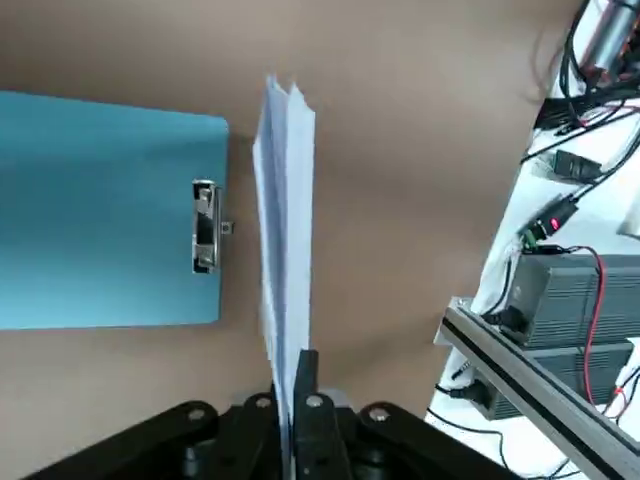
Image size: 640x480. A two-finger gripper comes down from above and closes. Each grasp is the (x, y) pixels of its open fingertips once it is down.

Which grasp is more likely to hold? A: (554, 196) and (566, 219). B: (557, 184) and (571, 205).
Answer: A

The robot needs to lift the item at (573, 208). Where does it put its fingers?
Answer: [[534, 204], [560, 234]]

